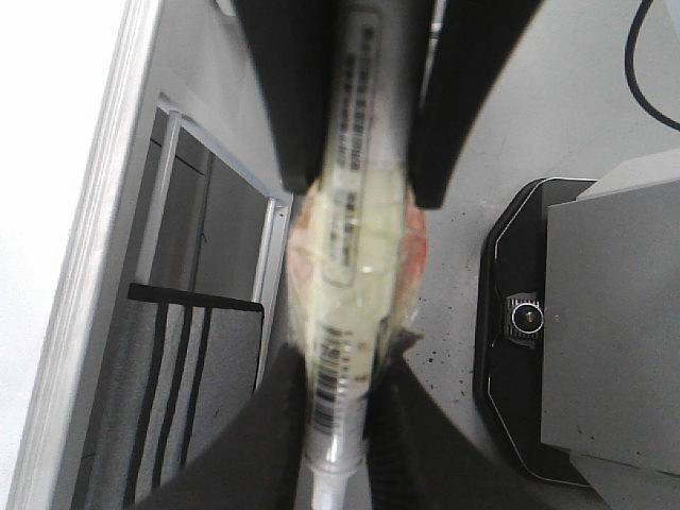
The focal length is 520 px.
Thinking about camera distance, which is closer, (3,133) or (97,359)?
(3,133)

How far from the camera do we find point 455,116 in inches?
2.87

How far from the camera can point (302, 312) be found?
0.098 metres

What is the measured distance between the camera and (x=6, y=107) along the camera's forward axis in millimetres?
246

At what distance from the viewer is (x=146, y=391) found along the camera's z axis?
39.2 centimetres

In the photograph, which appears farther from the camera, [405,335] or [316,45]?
[405,335]

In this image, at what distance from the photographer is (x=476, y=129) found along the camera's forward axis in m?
1.105

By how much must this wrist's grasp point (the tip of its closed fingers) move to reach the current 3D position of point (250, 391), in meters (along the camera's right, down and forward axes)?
(-0.106, 0.152, 0.499)

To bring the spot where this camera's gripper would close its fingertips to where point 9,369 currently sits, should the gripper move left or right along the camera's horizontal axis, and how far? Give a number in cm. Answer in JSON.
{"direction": "left", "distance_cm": 15.4}

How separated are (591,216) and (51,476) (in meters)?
0.679

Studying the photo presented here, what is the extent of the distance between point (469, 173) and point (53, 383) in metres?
0.944

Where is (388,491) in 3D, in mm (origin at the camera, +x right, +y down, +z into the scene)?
(8, 42, 85)

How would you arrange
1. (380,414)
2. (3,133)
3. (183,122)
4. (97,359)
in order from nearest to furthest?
(380,414) → (3,133) → (97,359) → (183,122)

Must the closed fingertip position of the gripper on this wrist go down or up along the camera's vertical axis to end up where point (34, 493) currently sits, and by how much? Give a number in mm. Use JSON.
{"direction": "down", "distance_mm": 91}

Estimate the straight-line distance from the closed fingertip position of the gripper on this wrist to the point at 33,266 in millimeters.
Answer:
202

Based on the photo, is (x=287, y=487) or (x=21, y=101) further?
(x=21, y=101)

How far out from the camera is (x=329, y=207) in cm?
8.5

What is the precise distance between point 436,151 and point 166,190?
0.360 metres

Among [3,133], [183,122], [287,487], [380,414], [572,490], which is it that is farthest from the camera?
[572,490]

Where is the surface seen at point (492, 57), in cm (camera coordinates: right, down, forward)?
(1.9, -2.2, 6.6)

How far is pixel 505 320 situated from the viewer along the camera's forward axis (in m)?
0.851

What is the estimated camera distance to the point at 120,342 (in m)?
0.364

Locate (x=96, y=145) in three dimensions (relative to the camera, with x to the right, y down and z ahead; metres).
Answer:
(-0.128, -0.046, 0.275)

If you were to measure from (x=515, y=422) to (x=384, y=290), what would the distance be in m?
0.871

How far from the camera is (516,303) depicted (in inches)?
32.88

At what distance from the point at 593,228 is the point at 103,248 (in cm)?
63.1

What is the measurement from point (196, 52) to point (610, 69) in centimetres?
96.6
